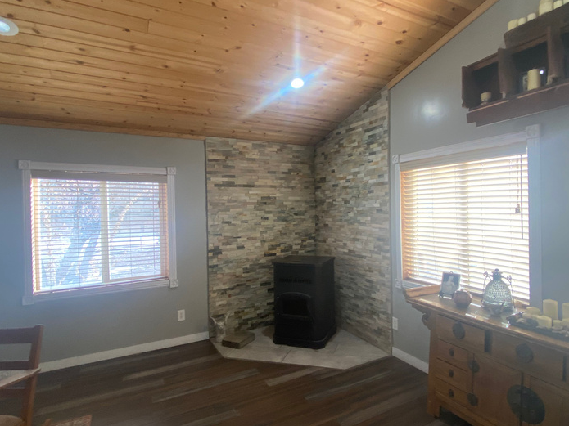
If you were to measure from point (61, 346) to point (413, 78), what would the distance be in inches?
164

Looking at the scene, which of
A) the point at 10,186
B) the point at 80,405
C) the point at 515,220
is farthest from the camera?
the point at 10,186

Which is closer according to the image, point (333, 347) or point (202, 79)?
point (202, 79)

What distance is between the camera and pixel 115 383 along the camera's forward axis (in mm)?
3042

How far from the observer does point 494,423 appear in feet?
6.07

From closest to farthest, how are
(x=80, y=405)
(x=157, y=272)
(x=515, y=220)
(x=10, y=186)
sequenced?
(x=515, y=220)
(x=80, y=405)
(x=10, y=186)
(x=157, y=272)

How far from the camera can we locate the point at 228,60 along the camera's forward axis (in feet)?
8.80

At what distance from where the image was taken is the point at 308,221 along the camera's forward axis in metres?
4.50

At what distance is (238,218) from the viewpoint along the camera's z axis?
411 centimetres

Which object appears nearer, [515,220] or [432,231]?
[515,220]

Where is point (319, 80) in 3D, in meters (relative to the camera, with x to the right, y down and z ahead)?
(0.35, -1.23, 3.03)

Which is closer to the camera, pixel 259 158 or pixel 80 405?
pixel 80 405

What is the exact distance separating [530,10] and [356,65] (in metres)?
1.30

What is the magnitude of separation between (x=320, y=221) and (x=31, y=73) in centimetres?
318

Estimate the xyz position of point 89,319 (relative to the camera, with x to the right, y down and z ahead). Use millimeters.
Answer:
(-1909, 1059, 3479)

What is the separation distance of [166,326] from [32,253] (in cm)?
145

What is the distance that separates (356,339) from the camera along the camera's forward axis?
3.69 m

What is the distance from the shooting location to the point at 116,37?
2382mm

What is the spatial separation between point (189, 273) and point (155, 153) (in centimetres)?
139

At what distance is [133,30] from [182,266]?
7.85 feet

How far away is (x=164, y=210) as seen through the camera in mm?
3821

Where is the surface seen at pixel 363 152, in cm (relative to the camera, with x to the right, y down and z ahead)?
(89, -67, 356)

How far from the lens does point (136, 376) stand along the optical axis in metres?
3.14
